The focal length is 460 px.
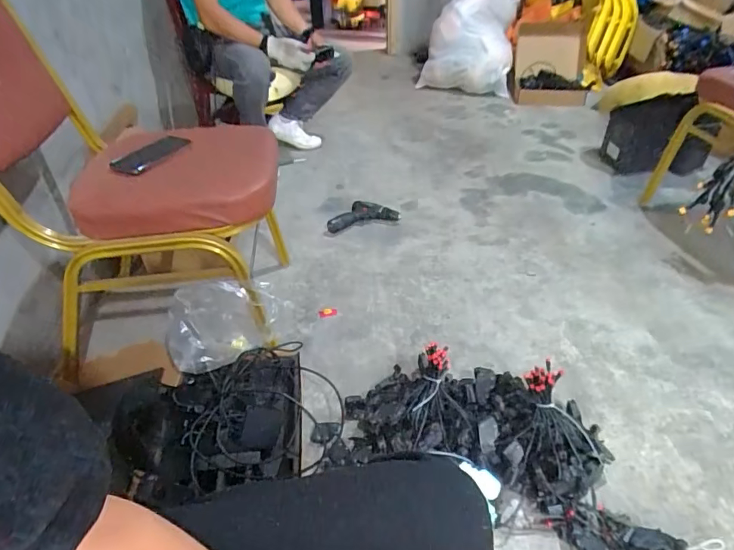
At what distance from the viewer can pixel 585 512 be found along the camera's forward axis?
82.0cm

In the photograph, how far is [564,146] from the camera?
2138 millimetres

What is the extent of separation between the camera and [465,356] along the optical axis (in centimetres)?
116.3

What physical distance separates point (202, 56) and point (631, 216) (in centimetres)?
160.5

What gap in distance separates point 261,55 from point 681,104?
155.6 centimetres

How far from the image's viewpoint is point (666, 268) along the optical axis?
1.416 meters

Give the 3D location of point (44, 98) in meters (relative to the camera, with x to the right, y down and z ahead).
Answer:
(-0.631, -0.346, 0.900)

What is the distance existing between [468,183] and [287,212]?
80.0 cm

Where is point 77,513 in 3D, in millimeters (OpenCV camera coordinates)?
(-207, 171, 330)

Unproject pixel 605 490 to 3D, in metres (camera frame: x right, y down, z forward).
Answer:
(0.450, 0.408, 0.870)

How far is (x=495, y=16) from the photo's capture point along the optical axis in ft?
7.799

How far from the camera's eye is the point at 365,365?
1139 millimetres

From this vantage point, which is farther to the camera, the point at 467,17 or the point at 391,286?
the point at 467,17

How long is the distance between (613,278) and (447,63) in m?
1.801

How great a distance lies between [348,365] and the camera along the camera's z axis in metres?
1.140

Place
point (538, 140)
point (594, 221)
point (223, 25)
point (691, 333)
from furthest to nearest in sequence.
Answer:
1. point (538, 140)
2. point (594, 221)
3. point (223, 25)
4. point (691, 333)

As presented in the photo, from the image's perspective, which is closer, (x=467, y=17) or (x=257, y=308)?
(x=257, y=308)

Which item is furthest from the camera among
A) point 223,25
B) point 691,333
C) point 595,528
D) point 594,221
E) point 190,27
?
point 594,221

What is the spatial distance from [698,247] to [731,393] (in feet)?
1.765

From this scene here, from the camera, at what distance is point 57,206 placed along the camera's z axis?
112.0cm

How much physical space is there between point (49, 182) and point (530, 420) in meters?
1.214

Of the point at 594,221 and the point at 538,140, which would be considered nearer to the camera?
the point at 594,221

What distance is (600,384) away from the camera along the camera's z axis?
1.072 metres
